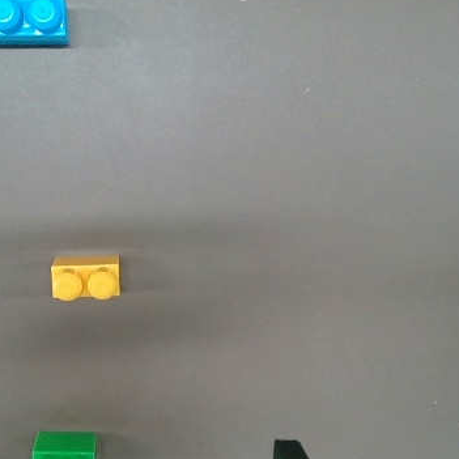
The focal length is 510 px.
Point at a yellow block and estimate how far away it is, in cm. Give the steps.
Location: (85, 277)
Edges: (51, 279), (121, 276)
Size in the image = sqrt((121 - 51)**2 + (279 - 276)**2) = 70 px
Physical size ~ 6.3 cm
Distance = focal length * physical size / size in the image = 510 * 6.3 / 70 = 45.9 cm
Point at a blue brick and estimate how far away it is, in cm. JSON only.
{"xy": [7, 20], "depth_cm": 40.2}
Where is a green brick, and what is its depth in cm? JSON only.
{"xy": [62, 458], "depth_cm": 51.0}
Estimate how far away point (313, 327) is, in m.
0.545
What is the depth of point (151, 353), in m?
0.536
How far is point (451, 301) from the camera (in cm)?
55.3
